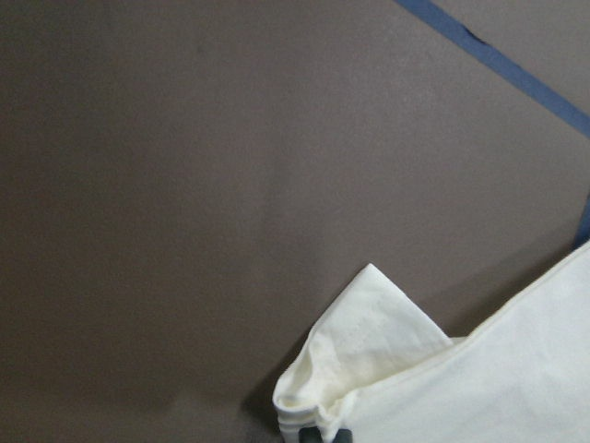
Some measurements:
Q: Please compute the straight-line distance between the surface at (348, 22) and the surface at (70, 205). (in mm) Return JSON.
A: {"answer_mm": 132}
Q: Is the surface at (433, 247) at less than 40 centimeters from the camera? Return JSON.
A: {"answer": true}
